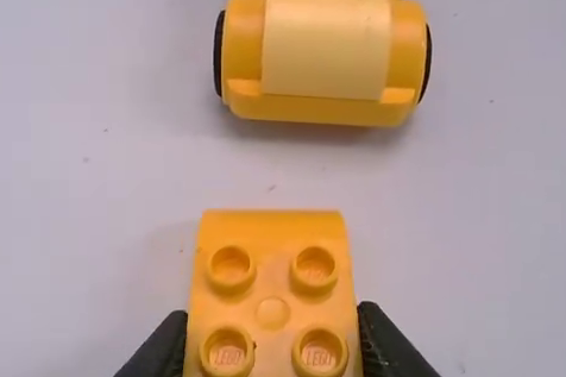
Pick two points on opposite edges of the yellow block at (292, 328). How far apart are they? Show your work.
Physical size ≈ 3.1 cm
Edge pixels: (188, 328), (357, 328)
Size in the image = 357 - 188 = 169 px
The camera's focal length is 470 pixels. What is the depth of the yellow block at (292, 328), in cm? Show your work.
Depth = focal length · physical size / size in the image = 470 · 3.1 / 169 = 8.6 cm
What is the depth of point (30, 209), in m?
0.123
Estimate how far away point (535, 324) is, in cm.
10.8
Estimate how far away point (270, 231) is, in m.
0.098
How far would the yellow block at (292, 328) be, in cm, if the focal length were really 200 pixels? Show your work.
Depth = focal length · physical size / size in the image = 200 · 3.1 / 169 = 3.7 cm
